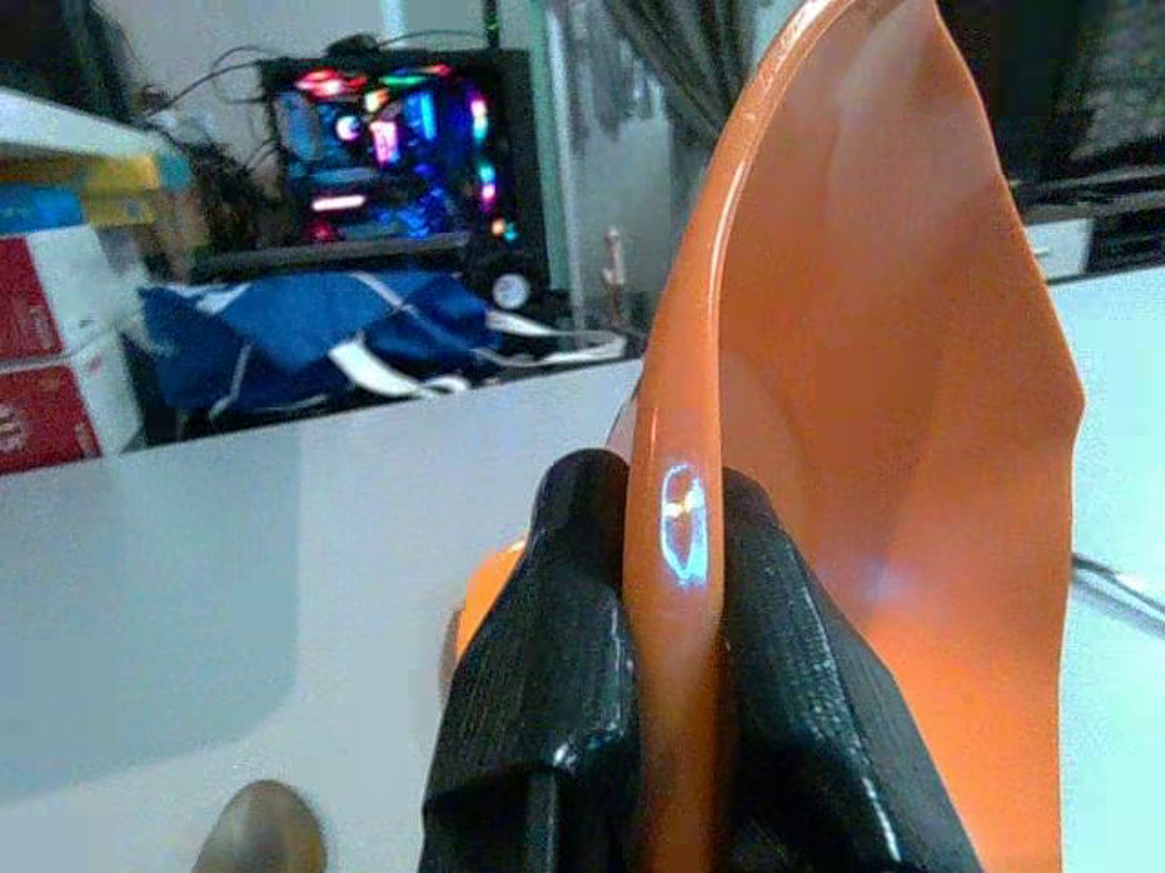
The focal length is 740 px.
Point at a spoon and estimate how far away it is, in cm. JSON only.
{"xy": [257, 841], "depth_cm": 26.3}
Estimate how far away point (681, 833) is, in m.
0.060
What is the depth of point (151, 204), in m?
0.779
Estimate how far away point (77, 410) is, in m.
0.640
